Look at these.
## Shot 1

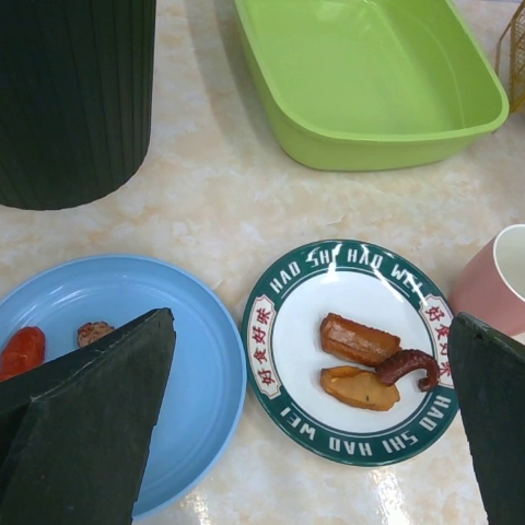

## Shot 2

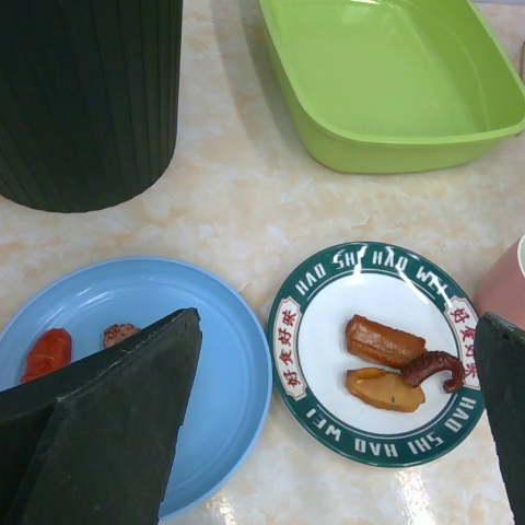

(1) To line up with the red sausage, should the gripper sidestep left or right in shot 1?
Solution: Right
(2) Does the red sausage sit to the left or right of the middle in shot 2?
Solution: Left
